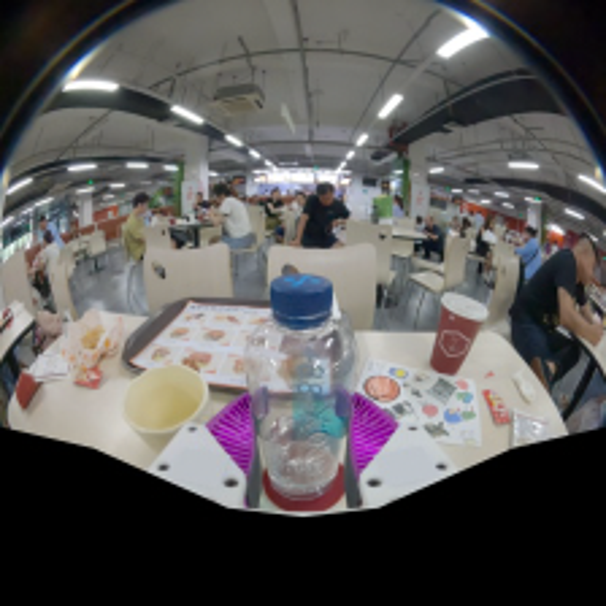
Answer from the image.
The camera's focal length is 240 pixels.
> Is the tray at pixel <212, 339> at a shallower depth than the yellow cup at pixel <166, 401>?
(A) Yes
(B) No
B
